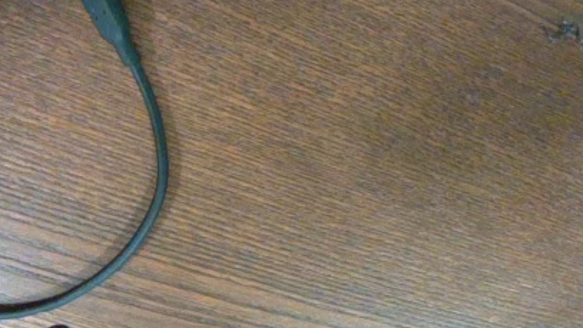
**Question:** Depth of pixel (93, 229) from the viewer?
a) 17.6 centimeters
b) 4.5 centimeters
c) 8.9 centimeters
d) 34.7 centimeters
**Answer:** a

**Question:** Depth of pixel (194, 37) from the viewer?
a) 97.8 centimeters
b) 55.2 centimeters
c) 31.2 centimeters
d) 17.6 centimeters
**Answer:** d

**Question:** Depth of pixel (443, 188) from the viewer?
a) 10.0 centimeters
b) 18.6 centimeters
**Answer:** b

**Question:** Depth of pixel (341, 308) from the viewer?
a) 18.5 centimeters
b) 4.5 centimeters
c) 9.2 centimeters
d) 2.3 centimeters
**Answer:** a

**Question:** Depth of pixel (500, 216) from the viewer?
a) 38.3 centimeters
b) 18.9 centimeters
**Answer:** b

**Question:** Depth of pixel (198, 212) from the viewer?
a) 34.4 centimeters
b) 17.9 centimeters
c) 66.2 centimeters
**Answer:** b

